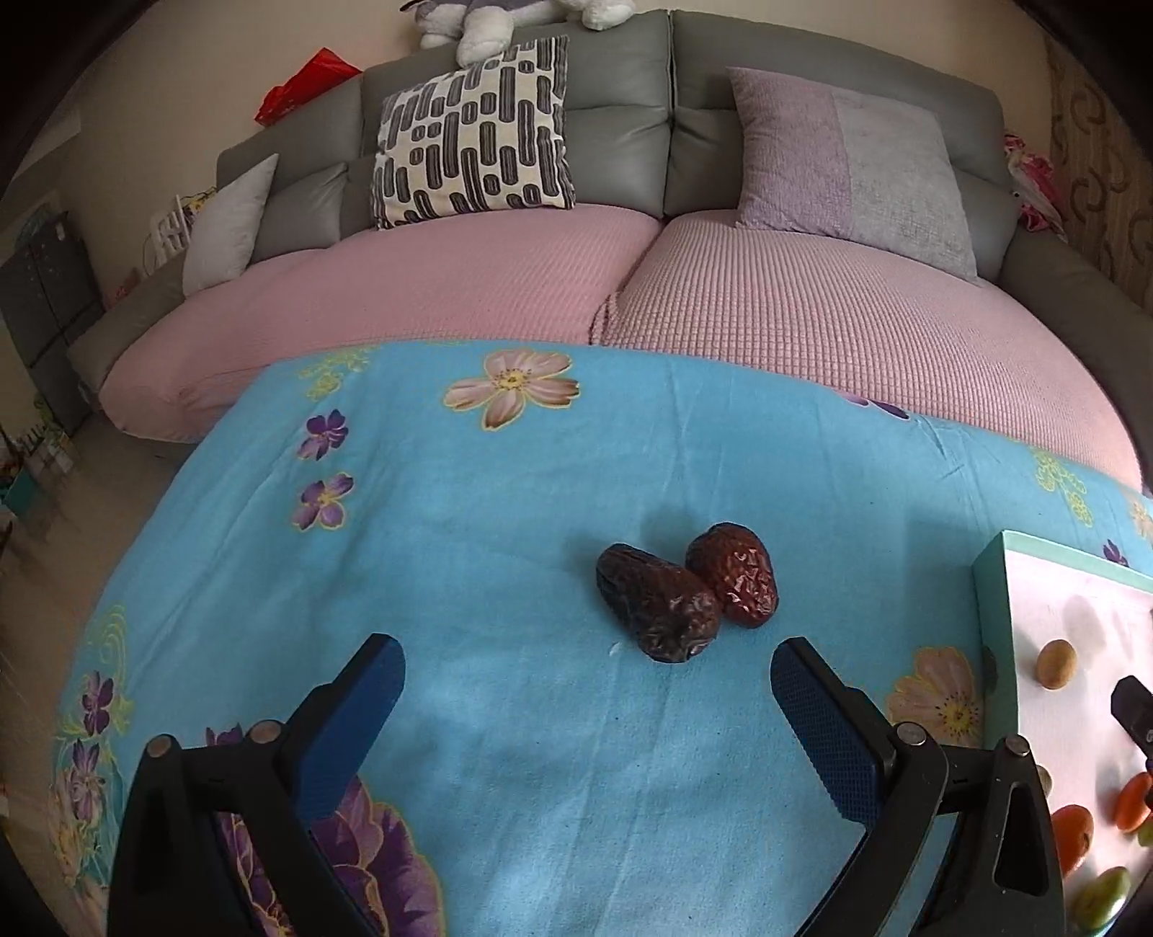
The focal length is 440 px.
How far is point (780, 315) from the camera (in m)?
0.331
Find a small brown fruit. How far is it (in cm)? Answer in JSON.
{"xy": [730, 558], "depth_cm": 16.4}
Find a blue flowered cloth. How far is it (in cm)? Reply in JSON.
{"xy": [554, 782], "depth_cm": 13.7}
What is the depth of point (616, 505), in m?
0.212
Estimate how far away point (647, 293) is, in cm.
39.4
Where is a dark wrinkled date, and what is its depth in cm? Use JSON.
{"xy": [658, 600], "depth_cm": 15.1}
